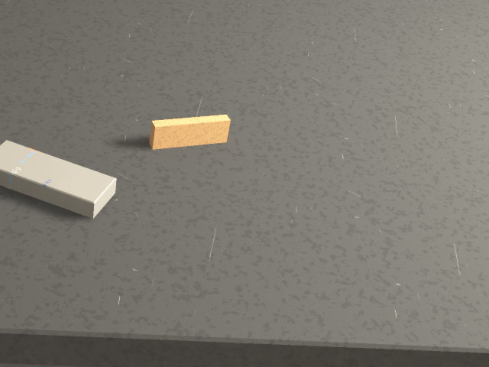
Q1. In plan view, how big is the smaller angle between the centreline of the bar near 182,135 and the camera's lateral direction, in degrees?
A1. 23 degrees.

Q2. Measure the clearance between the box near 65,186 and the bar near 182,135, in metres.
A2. 0.07 m.

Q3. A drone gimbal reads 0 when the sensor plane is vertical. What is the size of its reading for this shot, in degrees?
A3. 36 degrees.

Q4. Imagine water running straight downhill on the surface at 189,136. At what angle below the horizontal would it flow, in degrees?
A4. 90 degrees.

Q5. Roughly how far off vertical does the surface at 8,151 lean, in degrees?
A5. 90 degrees.

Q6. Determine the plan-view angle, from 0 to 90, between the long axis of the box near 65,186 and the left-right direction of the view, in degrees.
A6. 19 degrees.

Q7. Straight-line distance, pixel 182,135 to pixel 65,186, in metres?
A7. 0.12 m.

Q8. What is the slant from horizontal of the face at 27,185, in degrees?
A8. 90 degrees.

